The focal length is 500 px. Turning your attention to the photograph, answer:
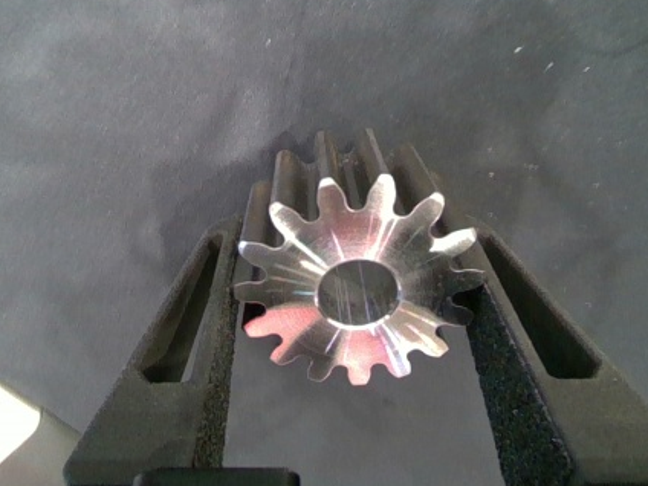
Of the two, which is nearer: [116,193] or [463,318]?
[463,318]

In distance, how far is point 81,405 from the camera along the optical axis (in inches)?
7.69

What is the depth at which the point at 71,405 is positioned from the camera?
196 millimetres

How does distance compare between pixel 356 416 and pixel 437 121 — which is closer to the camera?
pixel 437 121

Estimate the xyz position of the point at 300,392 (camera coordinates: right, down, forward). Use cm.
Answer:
(-0.9, 5.7, 18.9)

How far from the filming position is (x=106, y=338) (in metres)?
0.18

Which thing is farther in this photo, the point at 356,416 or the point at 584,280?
the point at 356,416

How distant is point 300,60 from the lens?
127 millimetres

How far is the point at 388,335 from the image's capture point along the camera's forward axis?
10.3 centimetres

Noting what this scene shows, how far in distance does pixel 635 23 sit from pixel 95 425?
0.467 ft

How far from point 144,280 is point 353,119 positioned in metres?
0.09

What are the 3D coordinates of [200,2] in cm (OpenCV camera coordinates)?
(-3.0, -5.9, 12.0)

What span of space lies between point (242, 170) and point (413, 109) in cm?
5.0

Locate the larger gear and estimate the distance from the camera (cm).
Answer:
(356, 281), 10.0 cm

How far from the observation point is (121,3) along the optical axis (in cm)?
12.0

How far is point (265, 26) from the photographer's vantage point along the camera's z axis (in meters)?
0.12

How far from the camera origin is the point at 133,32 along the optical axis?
4.87 inches

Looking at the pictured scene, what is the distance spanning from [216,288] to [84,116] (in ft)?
0.25
